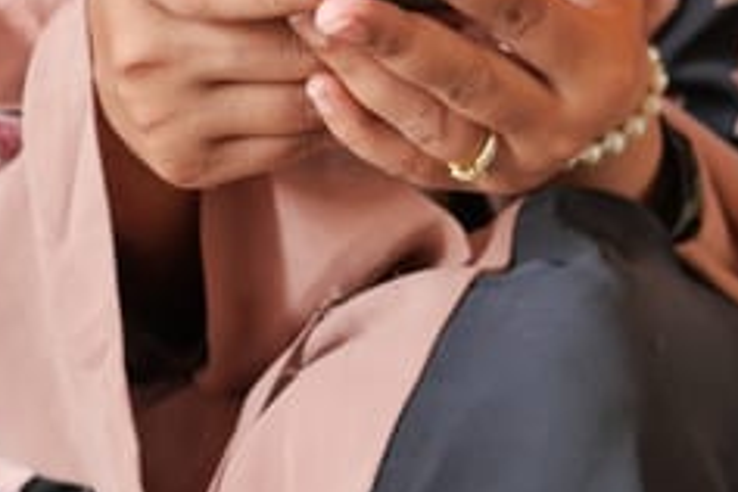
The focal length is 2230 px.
Input: depth from camera for the pearl bracelet at (630,123)
Reply in plain English.
Output: About 752 millimeters.
Input: How far are the point at (76,241) and the pearl bracelet at (630,123) from each other? Reply in plain English.
Output: It's about 186 millimeters.
Input: how far away is the point at (76,241) from the camera in this shot
Reply in plain English.
Output: 702 millimeters or so.
Input: Using depth, how far is the point at (17,38) from the point at (509,294)? Reply in plain English.
Output: About 232 millimeters, straight-line.
Input: Do you think the point at (17,38) or the point at (431,306) is closer to the camera? Reply in plain English.
Output: Pretty sure it's the point at (431,306).
